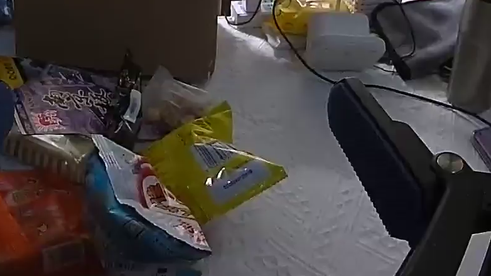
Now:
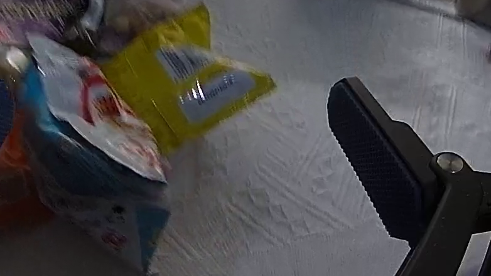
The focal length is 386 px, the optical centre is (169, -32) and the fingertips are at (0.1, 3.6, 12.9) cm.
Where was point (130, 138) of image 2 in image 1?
[180, 219]
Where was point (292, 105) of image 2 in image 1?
[298, 186]
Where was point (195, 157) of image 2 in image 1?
[218, 230]
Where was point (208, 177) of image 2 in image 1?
[228, 247]
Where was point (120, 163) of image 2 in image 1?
[178, 239]
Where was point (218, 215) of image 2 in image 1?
[237, 275]
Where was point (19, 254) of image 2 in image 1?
out of view
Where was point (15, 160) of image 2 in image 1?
[73, 230]
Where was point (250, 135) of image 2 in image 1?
[262, 213]
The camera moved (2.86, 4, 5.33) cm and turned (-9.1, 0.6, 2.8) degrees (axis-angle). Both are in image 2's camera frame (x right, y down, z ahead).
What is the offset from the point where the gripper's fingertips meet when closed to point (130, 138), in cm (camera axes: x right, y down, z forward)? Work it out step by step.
In image 1: (180, 219)
Lens distortion: too large to triangulate
Depth ~ 16.8 cm
Right of the camera ~ -1.8 cm
Down from the camera ~ 8.0 cm
Offset = (right, down, depth) - fingertips = (-1.8, 8.0, 16.8) - (0.1, 3.6, 12.9) = (-1.9, 4.4, 3.9) cm
Between the fingers? no
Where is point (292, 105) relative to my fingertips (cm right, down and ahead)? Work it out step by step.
In image 1: (298, 186)
Lens distortion: too large to triangulate
Depth ~ 28.6 cm
Right of the camera ~ 9.9 cm
Down from the camera ~ 11.0 cm
Offset = (right, down, depth) - fingertips = (9.9, 11.0, 28.6) - (0.1, 3.6, 12.9) = (9.8, 7.4, 15.7) cm
Between the fingers? no
